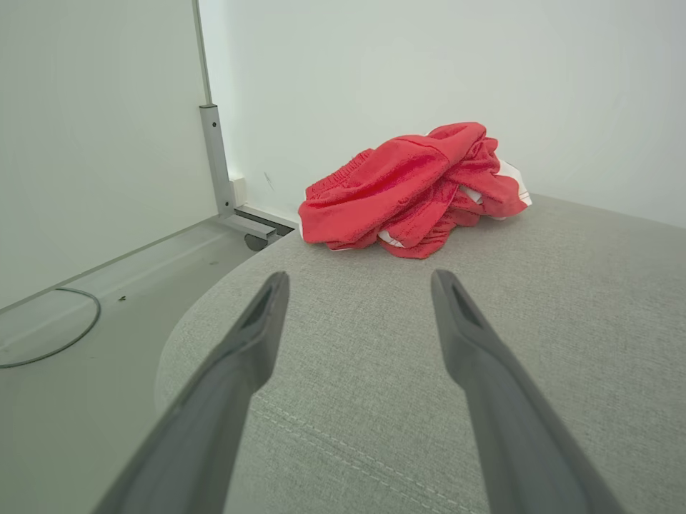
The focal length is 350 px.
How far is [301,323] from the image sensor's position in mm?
292

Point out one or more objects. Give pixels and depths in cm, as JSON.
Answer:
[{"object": "pale panel", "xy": [42, 143], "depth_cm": 67.3}, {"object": "garment", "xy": [413, 188], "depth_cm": 32.0}]

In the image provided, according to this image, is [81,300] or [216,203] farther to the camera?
[216,203]

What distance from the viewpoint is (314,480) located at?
0.677 ft

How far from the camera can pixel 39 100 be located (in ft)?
2.134

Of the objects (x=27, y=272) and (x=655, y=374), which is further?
(x=27, y=272)

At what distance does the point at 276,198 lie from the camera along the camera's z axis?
43.21 inches

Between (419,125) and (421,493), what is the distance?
739 mm

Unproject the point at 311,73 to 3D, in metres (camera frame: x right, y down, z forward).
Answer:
(-0.077, -0.450, 0.869)

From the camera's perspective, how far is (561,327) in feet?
0.868

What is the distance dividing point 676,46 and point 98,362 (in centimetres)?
119.0

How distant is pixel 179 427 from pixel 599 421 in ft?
0.830

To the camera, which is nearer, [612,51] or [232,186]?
[612,51]

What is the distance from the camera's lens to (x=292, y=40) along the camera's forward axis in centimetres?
85.7

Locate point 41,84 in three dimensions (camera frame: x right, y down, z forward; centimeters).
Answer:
(-55.8, -32.0, 64.5)

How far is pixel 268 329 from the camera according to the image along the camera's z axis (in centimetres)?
8.8

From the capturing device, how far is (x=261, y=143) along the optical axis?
3.419 ft

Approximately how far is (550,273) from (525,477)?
1.035 feet
